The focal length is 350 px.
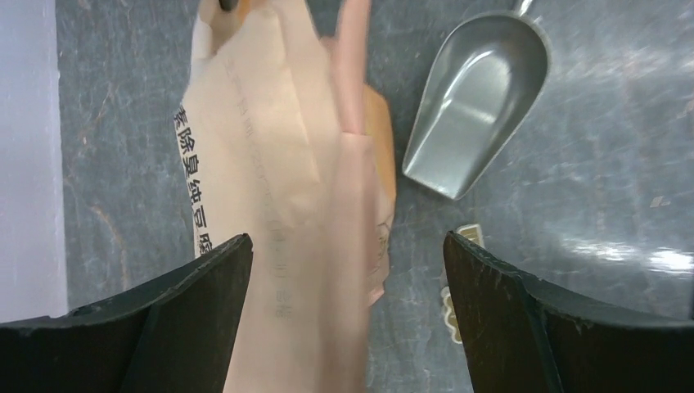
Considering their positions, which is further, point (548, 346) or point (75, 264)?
point (75, 264)

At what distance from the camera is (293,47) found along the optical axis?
135 mm

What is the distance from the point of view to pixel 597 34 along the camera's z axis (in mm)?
265

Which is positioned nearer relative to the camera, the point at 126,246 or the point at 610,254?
the point at 610,254

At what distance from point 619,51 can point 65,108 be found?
0.627 meters

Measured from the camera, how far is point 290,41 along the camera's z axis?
0.135 meters

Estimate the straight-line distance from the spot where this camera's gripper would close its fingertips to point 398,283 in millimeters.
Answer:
203

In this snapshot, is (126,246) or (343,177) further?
(126,246)

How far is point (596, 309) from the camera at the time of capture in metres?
0.074

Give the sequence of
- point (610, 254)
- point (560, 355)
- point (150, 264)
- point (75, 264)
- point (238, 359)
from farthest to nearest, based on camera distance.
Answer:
point (75, 264), point (150, 264), point (610, 254), point (238, 359), point (560, 355)

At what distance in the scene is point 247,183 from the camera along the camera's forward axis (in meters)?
0.153

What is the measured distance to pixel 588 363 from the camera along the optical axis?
0.198 feet

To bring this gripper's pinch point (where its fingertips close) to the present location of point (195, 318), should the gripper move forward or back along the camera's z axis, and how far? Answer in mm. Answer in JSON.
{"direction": "back", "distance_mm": 55}

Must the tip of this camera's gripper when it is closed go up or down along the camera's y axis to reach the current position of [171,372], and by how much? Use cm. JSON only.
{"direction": "down", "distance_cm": 2.2}

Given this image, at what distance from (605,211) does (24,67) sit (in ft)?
2.195

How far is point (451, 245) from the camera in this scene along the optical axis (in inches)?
5.55

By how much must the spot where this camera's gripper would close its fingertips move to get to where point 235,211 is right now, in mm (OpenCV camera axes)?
(-51, -12, 10)

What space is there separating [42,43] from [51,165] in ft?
0.530

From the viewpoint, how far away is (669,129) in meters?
0.256

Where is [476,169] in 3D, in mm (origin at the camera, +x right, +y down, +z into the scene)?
(100, -23, 286)

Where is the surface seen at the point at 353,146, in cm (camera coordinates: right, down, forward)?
(0.0, -1.8, 12.6)

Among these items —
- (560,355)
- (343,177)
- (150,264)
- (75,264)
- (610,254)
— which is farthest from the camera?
(75,264)

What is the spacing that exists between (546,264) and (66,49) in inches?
24.38

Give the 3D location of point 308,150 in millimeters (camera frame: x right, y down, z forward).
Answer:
(-17, -18, 136)

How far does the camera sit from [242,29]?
14.5cm

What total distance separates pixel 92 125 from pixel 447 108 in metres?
0.450

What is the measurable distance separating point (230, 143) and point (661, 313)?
331 mm
